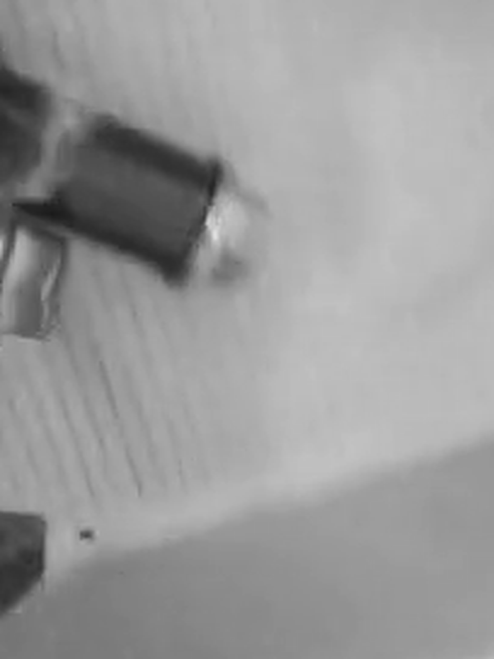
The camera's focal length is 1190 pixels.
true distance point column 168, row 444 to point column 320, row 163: 59 mm
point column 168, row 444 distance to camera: 221 mm
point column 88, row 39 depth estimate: 187 mm
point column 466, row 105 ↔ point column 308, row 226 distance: 34 mm
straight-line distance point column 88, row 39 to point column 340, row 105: 43 mm
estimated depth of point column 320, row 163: 204 mm
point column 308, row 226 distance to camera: 209 mm
